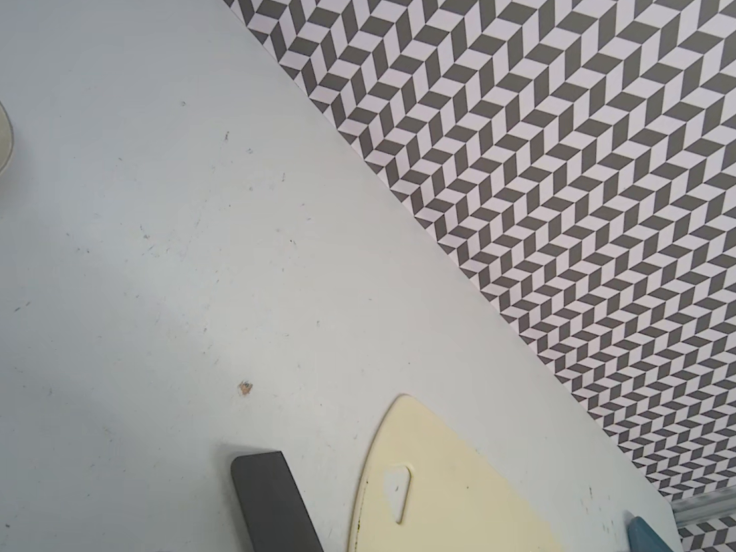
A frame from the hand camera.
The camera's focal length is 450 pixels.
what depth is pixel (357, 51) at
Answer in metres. 0.551 metres.
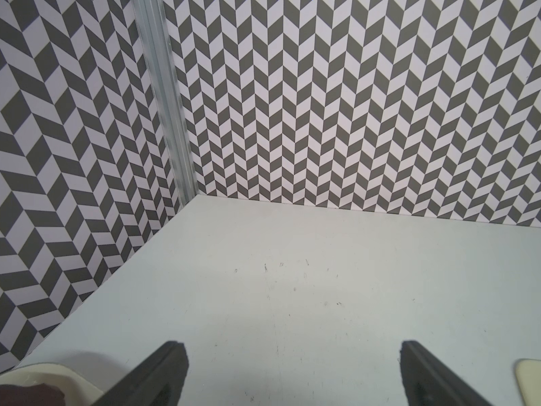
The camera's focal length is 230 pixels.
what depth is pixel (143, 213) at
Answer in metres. 0.440 metres.
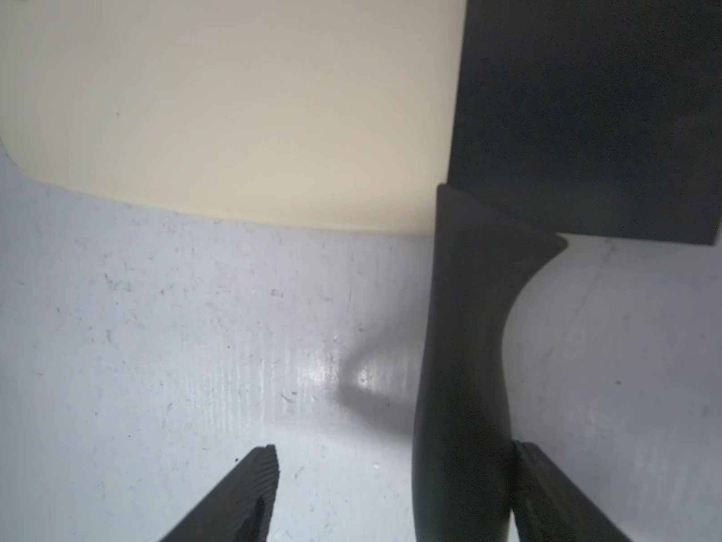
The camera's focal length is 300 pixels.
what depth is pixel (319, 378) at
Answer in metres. 0.112 metres.
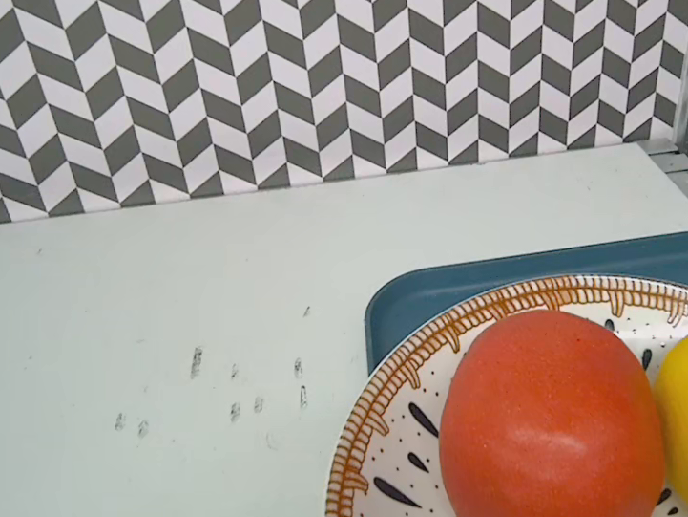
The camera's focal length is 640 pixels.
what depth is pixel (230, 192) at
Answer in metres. 0.496 metres.
